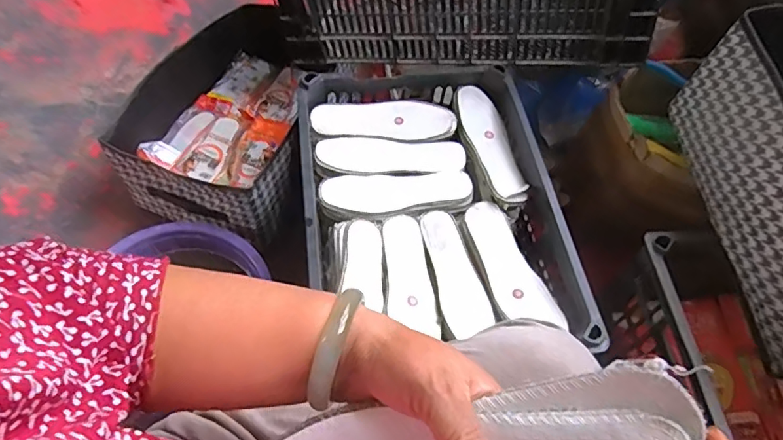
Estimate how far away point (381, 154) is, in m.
0.79
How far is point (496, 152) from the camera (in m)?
0.80
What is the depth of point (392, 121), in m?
0.82
